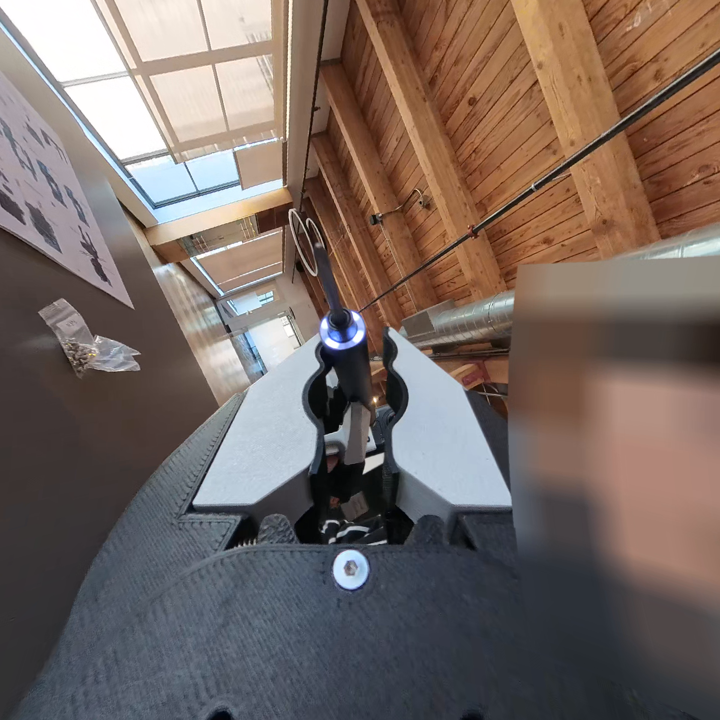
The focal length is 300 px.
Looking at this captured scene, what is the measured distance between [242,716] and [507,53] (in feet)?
10.290

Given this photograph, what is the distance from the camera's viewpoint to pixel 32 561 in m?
0.150

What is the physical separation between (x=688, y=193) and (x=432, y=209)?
2.222m

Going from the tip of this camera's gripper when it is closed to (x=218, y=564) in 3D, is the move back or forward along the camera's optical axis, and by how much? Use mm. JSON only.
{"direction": "back", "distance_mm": 102}

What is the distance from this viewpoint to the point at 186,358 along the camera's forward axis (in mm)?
552

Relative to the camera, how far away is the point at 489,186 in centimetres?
265.3

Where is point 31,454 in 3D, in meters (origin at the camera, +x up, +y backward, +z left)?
(-0.055, -0.176, 0.191)

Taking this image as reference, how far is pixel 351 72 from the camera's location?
374.8cm

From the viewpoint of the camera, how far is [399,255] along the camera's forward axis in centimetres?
399.5

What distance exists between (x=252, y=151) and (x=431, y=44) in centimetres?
337.1

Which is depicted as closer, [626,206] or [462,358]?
[626,206]

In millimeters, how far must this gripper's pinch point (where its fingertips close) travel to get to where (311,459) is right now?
89

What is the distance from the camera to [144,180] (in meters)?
4.787

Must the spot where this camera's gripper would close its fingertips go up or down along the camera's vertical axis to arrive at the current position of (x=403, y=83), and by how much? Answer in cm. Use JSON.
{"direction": "up", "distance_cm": 247.2}

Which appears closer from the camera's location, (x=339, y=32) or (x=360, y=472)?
(x=360, y=472)

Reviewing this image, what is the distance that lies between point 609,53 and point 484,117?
2.990 feet

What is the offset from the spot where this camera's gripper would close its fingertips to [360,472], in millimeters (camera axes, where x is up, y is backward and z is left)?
(-94, -61, -1)

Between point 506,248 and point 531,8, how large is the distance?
1.497 m

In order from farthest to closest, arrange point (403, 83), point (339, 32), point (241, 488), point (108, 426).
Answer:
1. point (339, 32)
2. point (403, 83)
3. point (108, 426)
4. point (241, 488)

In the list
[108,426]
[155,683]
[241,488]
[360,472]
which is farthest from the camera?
[108,426]

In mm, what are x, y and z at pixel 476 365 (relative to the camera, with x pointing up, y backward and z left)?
(-53, -2928, -1132)

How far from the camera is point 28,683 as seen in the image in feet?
0.420

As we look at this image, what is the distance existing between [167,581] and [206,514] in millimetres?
12

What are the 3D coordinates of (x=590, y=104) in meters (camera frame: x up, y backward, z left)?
(1.395, -1.648, -1.255)

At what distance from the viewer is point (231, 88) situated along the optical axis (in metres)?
3.898

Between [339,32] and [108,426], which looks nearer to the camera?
[108,426]

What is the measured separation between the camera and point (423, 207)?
3454 millimetres
